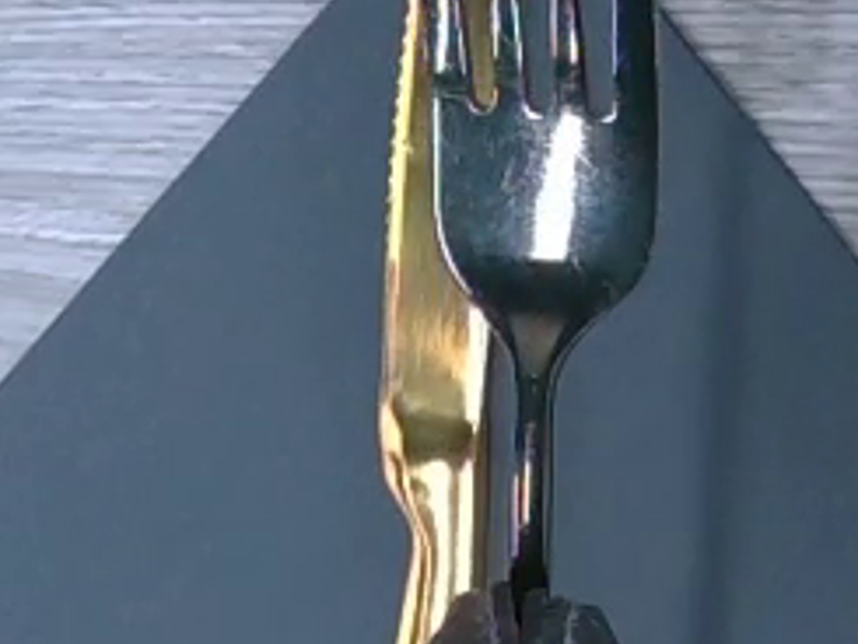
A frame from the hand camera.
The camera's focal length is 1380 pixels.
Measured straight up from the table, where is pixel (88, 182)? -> 0 cm
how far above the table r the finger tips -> 7 cm
